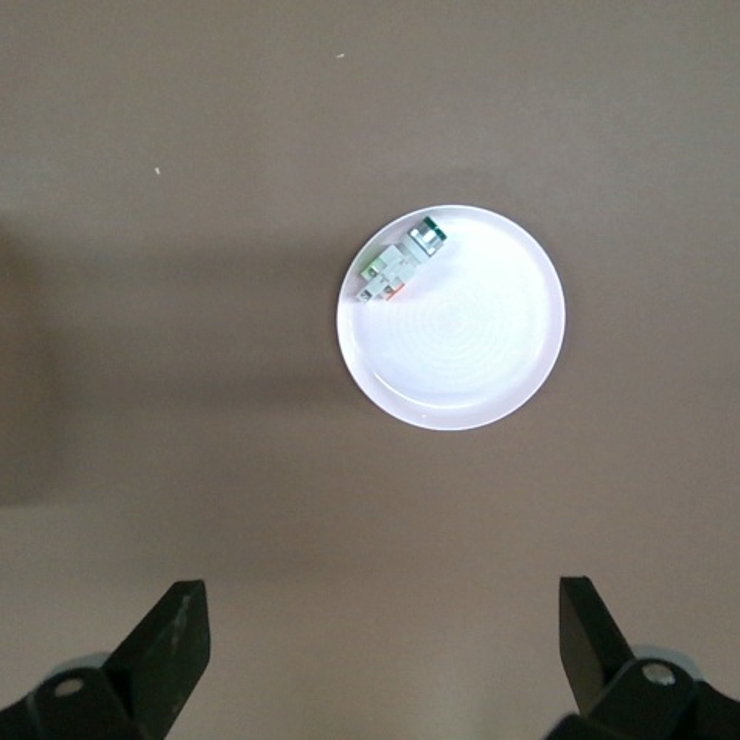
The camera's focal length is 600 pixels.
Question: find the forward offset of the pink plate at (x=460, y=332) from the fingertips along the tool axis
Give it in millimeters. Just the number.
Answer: 342

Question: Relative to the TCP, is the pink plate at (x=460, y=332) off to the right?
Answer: Yes

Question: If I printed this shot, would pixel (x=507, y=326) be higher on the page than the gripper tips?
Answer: Yes

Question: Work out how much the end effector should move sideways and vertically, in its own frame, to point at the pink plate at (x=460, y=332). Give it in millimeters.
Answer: right 45, up 54

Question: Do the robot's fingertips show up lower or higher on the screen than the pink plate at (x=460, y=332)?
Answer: Lower

